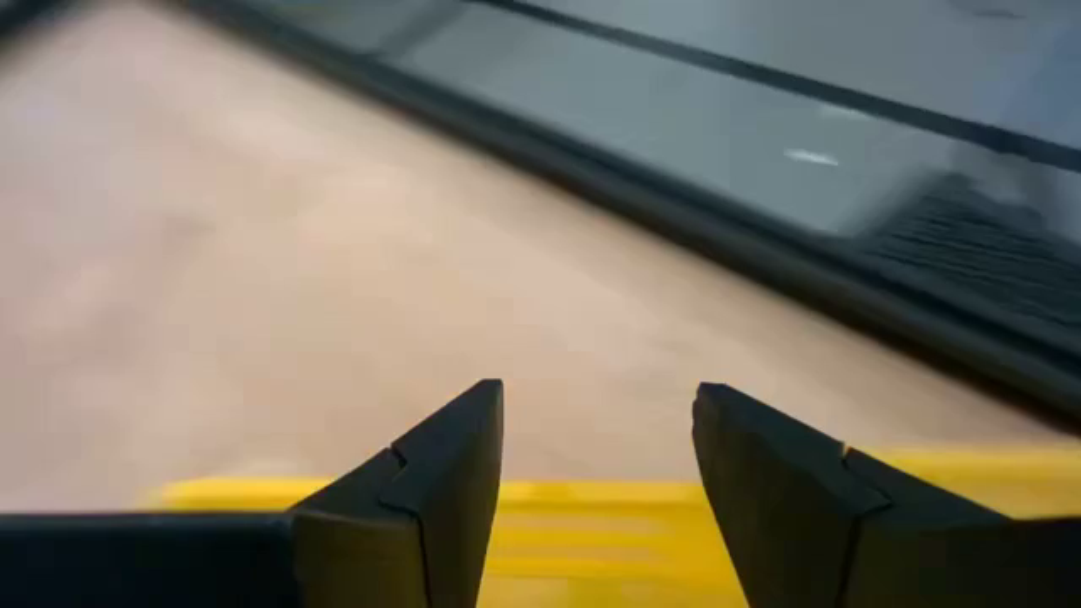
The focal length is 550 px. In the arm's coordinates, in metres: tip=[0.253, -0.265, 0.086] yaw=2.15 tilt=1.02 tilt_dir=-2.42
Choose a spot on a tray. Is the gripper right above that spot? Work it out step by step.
Tray: at (558, 505)
Spot straight below the gripper: (631, 517)
Offset right in the picture ≈ -0.015 m
Offset up in the picture ≈ -0.010 m, after correcting for the viewing angle (in raw pixels, the point is above the landing spot)
Picture right, in the arm's axes = (cos(yaw), sin(yaw)) = (cos(2.15), sin(2.15)) = (-0.547, 0.837)
Picture up, in the arm's axes = (-sin(yaw), cos(yaw)) = (-0.837, -0.547)
Move = offset right × picture right + offset up × picture up = -0.015 × (-0.547, 0.837) + (-0.010) × (-0.837, -0.547) = (0.017, -0.007) m
New position = tip + move = (0.253, -0.265) + (0.017, -0.007) = (0.270, -0.272) m
Distance to move = √(0.017² + (-0.007)²) = 0.018 m
Lined up (within 0.02 m)? 0.018 < 0.02, so yes
